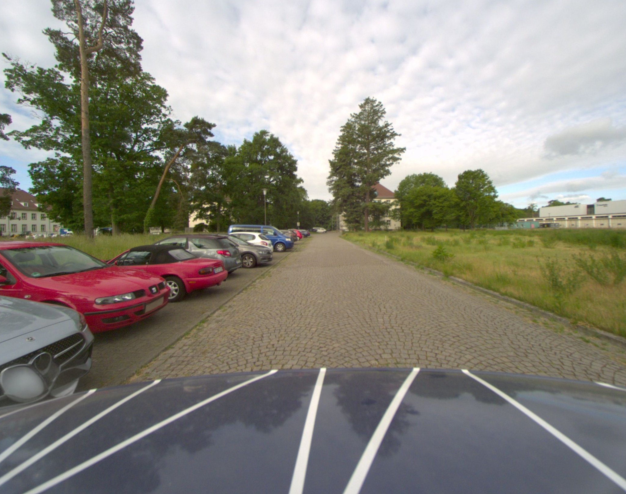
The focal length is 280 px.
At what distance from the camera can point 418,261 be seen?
12.0 metres

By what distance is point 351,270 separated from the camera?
10.9 metres

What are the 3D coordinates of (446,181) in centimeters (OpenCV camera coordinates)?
(3842, -1873, 7638)

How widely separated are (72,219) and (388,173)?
64.2 m

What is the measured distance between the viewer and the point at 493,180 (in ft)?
153

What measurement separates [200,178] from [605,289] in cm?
4509

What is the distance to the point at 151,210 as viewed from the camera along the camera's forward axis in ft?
137

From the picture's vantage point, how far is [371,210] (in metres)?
56.8

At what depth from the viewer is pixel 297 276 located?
9.89 metres

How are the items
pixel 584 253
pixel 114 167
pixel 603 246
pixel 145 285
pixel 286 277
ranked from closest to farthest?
pixel 145 285
pixel 286 277
pixel 584 253
pixel 603 246
pixel 114 167

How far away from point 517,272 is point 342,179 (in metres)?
52.9

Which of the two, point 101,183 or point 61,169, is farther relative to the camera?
point 61,169

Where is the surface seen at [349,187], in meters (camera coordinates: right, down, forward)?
(8.40, -13.32, 60.45)

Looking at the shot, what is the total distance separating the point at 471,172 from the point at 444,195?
1154 cm

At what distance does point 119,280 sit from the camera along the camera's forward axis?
4954 millimetres

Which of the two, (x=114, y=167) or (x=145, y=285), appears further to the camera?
(x=114, y=167)

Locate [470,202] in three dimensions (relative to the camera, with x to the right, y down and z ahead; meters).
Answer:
(27.11, -7.67, 45.72)

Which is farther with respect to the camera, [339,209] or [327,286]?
[339,209]

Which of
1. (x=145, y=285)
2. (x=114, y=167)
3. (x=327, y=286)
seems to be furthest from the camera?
(x=114, y=167)

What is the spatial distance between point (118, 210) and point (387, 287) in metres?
45.6

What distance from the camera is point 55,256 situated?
490cm

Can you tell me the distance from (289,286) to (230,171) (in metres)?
53.8

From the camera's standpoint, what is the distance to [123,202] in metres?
40.3
